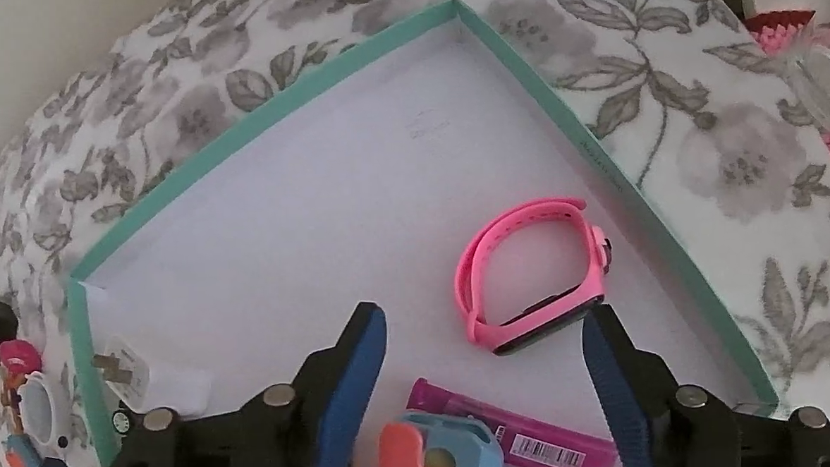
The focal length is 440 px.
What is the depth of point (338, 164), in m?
0.205
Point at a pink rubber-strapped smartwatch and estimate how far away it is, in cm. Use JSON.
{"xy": [568, 306], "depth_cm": 14.8}
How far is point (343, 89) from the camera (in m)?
0.210
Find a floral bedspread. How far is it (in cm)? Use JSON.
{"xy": [666, 77], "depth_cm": 20.5}
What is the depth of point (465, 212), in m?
0.187
